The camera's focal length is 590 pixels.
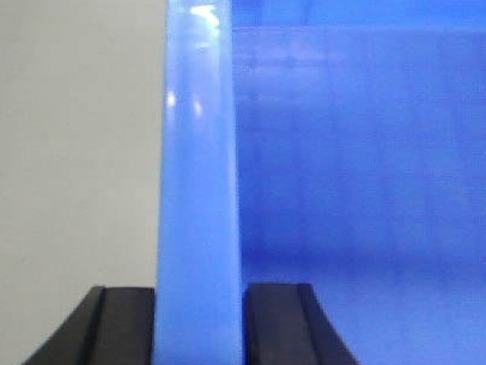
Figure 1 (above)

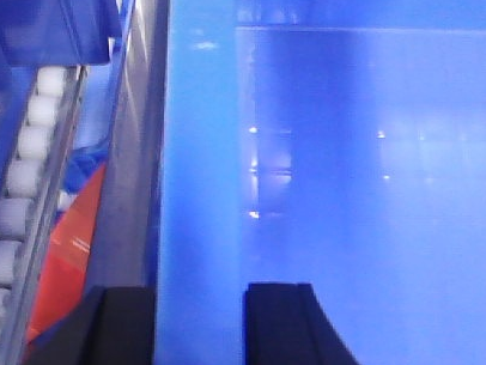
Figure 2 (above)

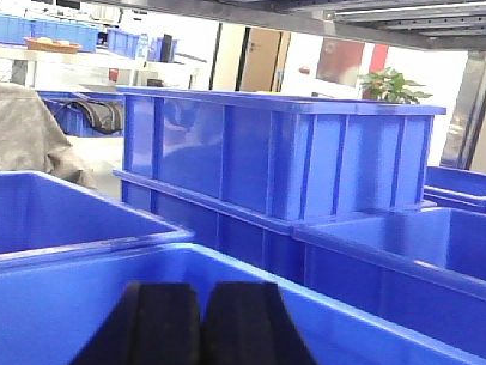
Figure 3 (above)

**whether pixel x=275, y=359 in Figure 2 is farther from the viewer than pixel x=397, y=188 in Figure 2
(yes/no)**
No.

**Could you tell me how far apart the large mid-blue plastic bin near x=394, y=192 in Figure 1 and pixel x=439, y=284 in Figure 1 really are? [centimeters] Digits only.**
4.6

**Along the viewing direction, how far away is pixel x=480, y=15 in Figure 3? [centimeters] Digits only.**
111.9

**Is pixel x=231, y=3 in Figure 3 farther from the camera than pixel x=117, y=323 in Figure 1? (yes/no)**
Yes.

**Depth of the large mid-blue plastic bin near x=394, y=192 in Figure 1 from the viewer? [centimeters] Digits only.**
29.6

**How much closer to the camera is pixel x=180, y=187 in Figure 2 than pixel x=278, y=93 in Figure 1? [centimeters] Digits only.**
24.8

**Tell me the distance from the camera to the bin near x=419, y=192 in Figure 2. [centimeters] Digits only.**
30.3

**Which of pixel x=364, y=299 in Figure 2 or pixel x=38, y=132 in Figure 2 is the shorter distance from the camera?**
pixel x=364, y=299 in Figure 2

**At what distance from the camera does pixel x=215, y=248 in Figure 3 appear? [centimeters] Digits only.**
86.0

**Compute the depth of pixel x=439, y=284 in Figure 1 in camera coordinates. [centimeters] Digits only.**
28.0

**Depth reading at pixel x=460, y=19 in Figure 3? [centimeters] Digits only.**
118.4

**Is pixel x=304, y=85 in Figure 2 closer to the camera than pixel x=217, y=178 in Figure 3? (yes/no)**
Yes.

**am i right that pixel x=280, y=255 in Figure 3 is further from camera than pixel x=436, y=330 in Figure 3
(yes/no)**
Yes.

